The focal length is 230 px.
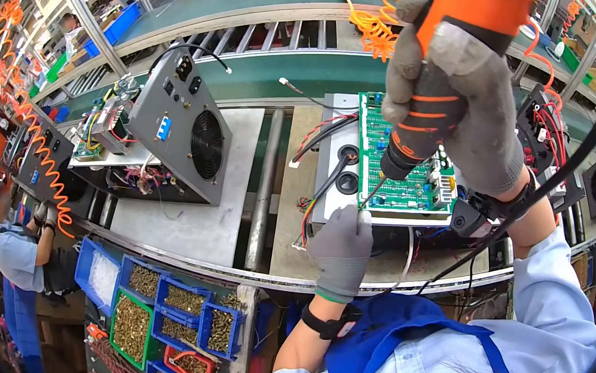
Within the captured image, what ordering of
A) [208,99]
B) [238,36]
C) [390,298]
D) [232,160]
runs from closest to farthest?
[390,298] → [208,99] → [232,160] → [238,36]

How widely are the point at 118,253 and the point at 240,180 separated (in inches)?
21.67

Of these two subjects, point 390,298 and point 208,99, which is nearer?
point 390,298

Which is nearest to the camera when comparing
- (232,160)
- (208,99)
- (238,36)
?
(208,99)

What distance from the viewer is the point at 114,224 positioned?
0.726 metres

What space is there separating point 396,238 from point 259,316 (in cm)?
51.1

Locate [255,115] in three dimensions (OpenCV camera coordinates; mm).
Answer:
(-163, -266, 846)

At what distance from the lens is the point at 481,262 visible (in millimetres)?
529

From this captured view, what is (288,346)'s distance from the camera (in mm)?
306

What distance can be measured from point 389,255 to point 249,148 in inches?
22.59

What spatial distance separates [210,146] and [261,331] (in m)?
0.633

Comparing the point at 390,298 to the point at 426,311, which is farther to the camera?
the point at 390,298

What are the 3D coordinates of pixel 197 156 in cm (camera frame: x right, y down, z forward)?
(-25.9, -7.4, 55.8)

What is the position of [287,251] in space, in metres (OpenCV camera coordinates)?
(-0.028, 0.182, 0.636)

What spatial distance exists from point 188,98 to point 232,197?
0.338 metres

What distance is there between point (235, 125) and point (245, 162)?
16.4 centimetres

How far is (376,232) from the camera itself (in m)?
0.619

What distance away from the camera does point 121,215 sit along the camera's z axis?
2.405 ft

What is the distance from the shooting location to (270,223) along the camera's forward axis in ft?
2.412

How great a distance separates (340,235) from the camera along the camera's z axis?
301mm

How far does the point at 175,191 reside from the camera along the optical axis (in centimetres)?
74.1

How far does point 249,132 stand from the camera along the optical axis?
821 millimetres
